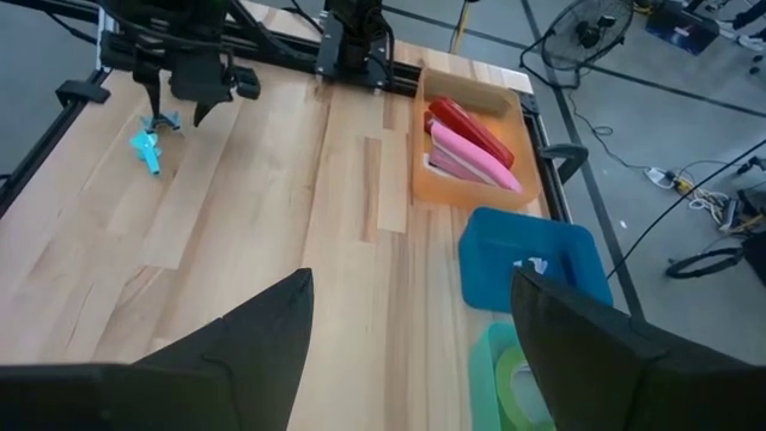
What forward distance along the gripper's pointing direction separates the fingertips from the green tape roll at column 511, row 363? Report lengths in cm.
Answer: 26.7 centimeters
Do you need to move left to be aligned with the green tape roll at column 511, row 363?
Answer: no
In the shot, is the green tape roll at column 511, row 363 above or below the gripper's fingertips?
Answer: below
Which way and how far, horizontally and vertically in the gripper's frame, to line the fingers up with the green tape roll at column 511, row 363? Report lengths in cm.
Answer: 14.3 centimeters right and 26.1 centimeters down
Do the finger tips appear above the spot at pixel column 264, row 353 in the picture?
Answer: yes
